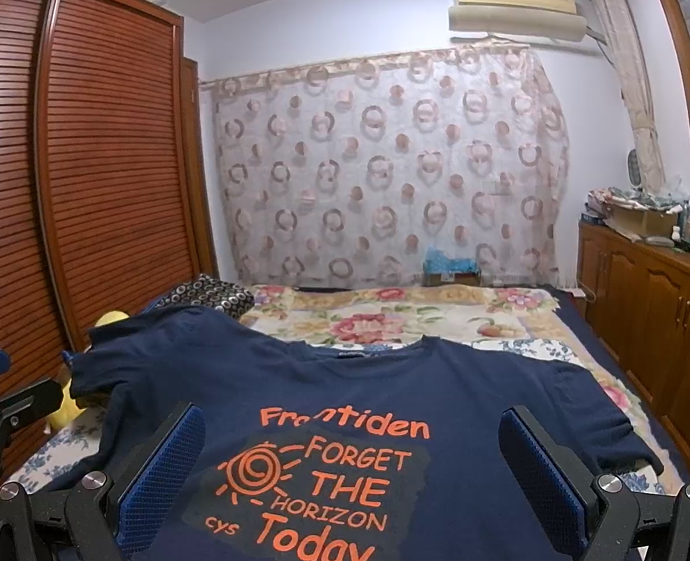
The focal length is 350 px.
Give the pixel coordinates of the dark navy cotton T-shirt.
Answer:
(418,381)

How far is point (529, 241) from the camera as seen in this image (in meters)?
1.982

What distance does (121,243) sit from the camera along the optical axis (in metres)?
1.031

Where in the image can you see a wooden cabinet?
[678,319]

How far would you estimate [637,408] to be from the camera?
609 mm

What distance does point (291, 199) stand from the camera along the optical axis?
2.279 meters

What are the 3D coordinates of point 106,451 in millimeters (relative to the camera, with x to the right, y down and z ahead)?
(-260, 179, 285)

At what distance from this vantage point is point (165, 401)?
1.179 feet

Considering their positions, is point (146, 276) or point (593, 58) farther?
point (593, 58)

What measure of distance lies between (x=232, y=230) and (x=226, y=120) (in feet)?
2.611

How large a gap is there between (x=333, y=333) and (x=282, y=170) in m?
1.403

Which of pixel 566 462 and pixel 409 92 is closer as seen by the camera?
pixel 566 462

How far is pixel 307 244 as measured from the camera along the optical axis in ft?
7.679

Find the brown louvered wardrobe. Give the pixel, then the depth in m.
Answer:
(103, 182), 0.934 m

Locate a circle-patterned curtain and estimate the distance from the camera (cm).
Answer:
[390,170], 210.8 cm

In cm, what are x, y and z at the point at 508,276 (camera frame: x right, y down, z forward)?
(102.5, -3.7, 206.2)

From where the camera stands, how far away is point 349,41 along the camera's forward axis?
1.926 meters

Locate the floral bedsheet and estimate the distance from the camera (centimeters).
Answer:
[406, 319], 131.2 centimeters

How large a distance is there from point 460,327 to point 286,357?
2.844 feet

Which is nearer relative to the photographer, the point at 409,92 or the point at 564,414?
the point at 564,414

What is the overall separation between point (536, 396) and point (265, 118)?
2.313 m

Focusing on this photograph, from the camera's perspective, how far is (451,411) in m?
0.344
